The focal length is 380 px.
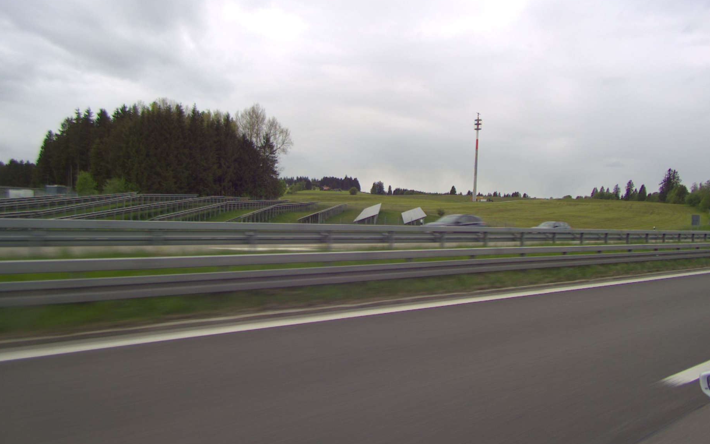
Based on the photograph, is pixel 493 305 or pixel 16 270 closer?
pixel 16 270

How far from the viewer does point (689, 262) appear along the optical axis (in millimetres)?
15087

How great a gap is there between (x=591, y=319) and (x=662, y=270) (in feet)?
32.3

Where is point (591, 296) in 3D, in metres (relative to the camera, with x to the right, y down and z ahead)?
(5.06, 1.52, 8.25)

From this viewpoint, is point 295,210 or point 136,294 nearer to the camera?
point 136,294

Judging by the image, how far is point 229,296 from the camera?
6.13 m

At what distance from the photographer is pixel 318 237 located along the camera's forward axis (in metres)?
10.1

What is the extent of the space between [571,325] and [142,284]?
6423 millimetres

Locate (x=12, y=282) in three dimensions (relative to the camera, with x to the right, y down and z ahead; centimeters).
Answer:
(-427, 73, 472)

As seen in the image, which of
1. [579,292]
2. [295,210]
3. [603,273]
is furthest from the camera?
[295,210]

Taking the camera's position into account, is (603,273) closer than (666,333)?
No

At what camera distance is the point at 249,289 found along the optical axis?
6.48 meters

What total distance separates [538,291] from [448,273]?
2.13 m

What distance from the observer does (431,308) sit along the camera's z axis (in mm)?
6874

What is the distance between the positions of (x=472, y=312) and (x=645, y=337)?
7.80ft

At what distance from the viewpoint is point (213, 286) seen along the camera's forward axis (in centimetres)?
596

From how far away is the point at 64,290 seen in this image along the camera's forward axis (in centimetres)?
507

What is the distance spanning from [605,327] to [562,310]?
103 cm

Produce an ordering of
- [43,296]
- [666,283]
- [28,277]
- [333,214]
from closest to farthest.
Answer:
1. [43,296]
2. [28,277]
3. [666,283]
4. [333,214]

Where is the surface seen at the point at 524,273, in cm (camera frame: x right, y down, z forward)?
(437, 127, 992)

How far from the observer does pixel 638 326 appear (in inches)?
231

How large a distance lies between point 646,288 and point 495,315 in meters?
5.84

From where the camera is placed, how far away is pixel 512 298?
796 cm
